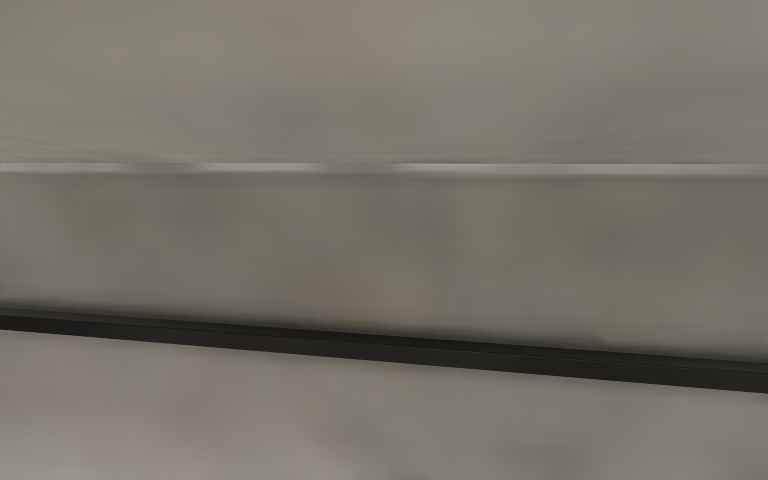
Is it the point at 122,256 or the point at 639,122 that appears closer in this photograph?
the point at 639,122

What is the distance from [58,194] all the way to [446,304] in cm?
62.0

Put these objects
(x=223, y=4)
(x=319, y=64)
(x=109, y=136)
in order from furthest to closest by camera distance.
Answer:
(x=109, y=136) → (x=319, y=64) → (x=223, y=4)

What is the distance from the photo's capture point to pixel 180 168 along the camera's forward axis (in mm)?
432

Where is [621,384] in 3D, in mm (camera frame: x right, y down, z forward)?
(314, 191, 390)

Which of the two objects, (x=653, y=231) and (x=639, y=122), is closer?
(x=639, y=122)

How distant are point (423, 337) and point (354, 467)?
23.8cm

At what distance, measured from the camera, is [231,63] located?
10.8 cm

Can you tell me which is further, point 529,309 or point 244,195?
point 244,195

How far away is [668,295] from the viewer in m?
0.37

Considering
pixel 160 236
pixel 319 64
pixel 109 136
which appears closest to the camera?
pixel 319 64

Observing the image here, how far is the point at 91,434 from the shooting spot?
0.51 meters

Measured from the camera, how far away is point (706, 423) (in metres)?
0.38

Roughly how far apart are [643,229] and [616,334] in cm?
13.8

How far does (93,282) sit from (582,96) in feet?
2.18

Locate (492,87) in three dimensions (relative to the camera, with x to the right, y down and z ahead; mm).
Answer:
(46, -65, 125)

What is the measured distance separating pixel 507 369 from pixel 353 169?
0.33 meters

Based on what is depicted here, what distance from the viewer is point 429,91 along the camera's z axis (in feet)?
0.43

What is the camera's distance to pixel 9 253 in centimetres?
48.7

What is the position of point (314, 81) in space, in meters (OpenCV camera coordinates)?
(-0.029, -0.066, 0.122)

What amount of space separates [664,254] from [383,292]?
0.36 metres

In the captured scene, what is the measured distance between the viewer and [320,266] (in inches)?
16.64

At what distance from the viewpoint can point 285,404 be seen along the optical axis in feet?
1.49
